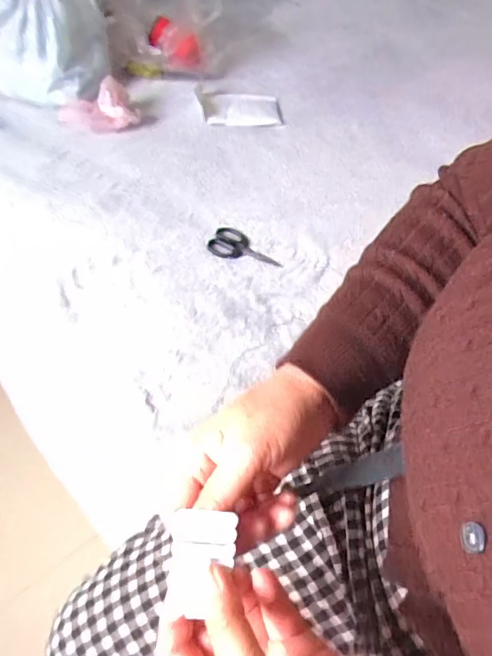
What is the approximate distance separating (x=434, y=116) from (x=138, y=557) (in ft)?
3.245

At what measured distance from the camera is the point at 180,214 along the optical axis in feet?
2.388

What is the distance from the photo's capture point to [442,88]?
1003 millimetres

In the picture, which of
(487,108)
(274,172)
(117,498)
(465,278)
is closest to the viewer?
(465,278)

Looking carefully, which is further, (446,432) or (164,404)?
(164,404)

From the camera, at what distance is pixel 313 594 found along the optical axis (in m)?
0.324

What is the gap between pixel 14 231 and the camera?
0.692 m

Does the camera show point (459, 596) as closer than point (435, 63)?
Yes

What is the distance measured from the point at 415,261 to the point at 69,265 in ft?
1.631

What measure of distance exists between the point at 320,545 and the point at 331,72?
41.12 inches

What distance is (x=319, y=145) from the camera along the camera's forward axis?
857mm

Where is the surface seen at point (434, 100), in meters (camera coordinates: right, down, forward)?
(0.409, -0.493, 0.984)

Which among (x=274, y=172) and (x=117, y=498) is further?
(x=274, y=172)

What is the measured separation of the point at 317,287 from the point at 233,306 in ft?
0.432

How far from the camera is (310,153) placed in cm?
84.3

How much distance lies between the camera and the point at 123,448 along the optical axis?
497 mm

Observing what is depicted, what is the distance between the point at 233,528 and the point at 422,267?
20.9 centimetres

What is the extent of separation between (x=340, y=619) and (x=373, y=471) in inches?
4.35

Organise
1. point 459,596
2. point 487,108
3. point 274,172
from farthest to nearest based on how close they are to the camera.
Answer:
point 487,108 → point 274,172 → point 459,596

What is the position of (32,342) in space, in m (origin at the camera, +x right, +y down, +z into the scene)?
(-0.275, 0.018, 0.584)

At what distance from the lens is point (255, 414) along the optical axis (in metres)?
0.266

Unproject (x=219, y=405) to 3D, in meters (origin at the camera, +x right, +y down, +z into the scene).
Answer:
(-0.032, 0.092, 0.544)

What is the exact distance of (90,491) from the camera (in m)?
0.492
